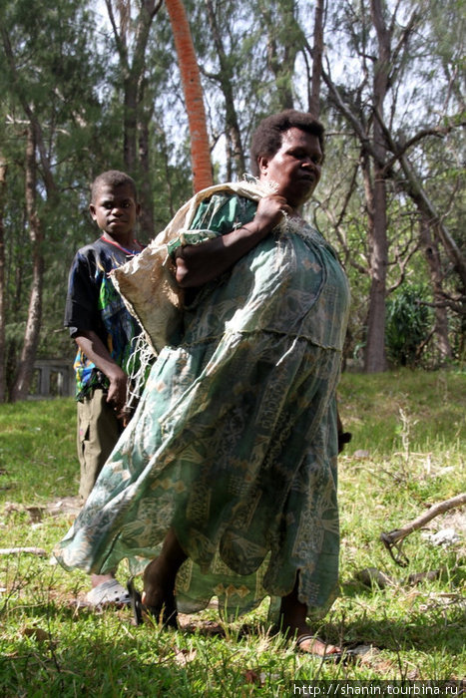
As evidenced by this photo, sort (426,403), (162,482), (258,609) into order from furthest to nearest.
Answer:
(426,403) → (258,609) → (162,482)

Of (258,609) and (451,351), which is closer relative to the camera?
(258,609)

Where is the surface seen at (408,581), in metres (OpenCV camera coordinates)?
(0.77, 1.02, 3.00)

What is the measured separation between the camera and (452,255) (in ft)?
33.8

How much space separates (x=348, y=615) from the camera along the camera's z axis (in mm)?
2641

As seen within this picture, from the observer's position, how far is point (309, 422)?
224cm

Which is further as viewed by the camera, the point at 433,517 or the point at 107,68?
the point at 107,68

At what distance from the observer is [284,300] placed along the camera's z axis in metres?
2.23

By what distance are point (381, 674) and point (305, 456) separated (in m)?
0.67

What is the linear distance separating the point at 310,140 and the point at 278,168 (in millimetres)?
156

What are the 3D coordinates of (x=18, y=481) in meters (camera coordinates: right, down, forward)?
(-1.69, 1.04, 5.39)

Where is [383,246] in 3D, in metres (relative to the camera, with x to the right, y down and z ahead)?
(2.48, -1.68, 11.26)

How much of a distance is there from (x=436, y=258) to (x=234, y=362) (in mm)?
10509

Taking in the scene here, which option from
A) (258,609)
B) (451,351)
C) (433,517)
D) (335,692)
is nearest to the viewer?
(335,692)

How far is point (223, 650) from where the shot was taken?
2.04 m

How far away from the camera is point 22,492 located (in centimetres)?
491

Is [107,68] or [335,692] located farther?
[107,68]

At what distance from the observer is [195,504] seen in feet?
7.30

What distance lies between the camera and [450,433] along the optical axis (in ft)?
21.3

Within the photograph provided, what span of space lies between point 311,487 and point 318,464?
8 cm

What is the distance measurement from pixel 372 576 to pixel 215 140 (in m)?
9.52

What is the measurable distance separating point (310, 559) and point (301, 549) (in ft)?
0.15

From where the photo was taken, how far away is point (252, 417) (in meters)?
2.20
